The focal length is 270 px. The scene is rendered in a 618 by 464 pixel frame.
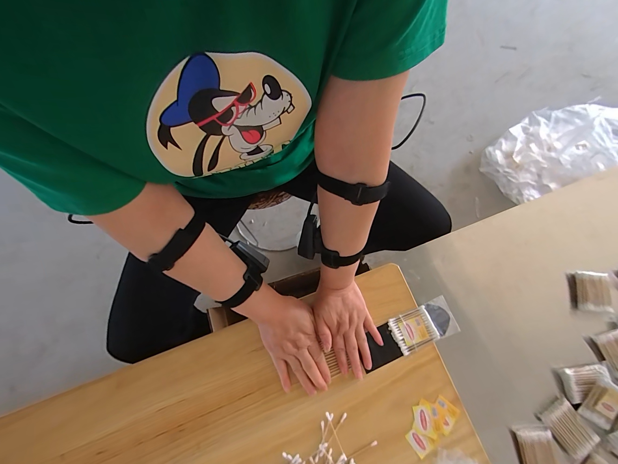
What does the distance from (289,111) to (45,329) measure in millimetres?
1241

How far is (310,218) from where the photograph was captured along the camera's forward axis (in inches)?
17.35

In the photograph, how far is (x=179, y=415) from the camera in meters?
0.452

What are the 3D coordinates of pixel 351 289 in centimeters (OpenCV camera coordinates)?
(7.6, 10.2, 47.6)

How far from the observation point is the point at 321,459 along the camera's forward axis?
0.429 m

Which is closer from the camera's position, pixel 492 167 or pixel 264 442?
pixel 264 442

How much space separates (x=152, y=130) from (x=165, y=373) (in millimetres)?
424

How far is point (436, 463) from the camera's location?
42.5 cm

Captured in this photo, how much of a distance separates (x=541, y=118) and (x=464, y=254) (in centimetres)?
91.8

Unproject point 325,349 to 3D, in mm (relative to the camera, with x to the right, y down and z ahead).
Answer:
(27, 197, 453)

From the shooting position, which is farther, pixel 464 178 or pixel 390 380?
pixel 464 178

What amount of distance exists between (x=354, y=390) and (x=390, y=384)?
0.063 m

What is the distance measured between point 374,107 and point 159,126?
0.191 meters

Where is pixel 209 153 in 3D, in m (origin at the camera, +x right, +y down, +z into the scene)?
(-0.101, -0.080, 0.275)

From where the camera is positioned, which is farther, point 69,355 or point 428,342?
point 69,355

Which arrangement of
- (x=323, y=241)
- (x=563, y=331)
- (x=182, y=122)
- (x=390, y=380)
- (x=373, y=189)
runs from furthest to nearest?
(x=563, y=331)
(x=390, y=380)
(x=323, y=241)
(x=373, y=189)
(x=182, y=122)

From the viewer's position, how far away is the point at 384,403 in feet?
1.491

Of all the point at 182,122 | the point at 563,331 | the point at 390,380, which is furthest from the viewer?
the point at 563,331

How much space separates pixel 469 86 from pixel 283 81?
135.8 cm

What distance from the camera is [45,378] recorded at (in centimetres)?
91.8

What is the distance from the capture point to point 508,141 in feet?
3.473

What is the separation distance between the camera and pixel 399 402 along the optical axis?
0.454 m

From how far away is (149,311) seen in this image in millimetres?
529
